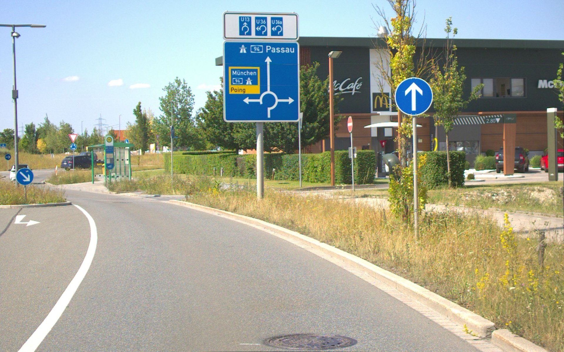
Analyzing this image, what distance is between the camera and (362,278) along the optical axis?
12.8 metres

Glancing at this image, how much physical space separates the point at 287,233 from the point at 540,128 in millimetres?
59349

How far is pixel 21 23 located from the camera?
40505 millimetres

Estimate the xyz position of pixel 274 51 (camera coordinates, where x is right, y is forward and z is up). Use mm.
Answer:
(-181, 32502, 3882)

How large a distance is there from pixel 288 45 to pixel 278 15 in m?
1.00

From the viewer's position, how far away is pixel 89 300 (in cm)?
1100

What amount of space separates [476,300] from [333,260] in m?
5.55

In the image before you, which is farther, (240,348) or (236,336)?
(236,336)

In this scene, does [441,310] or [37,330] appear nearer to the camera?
[37,330]

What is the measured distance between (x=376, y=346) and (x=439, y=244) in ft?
16.4

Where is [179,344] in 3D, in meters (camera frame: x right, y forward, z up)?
(-0.85, 8.42, -1.43)

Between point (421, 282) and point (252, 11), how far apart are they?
72.3ft

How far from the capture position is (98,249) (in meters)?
17.2

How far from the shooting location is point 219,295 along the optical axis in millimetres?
11208

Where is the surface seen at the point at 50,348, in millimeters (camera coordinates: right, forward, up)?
(-1857, 8154, -1423)

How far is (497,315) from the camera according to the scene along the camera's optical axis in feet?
29.0

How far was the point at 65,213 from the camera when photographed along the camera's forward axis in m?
28.2

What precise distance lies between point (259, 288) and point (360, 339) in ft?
11.2

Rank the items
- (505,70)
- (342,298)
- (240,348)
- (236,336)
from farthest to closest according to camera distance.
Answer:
1. (505,70)
2. (342,298)
3. (236,336)
4. (240,348)

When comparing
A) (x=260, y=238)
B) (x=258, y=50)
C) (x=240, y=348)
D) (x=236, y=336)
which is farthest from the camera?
(x=258, y=50)

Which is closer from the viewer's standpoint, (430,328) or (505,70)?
(430,328)

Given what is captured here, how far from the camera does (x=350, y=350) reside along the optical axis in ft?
26.6

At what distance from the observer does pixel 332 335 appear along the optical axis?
8.76 metres
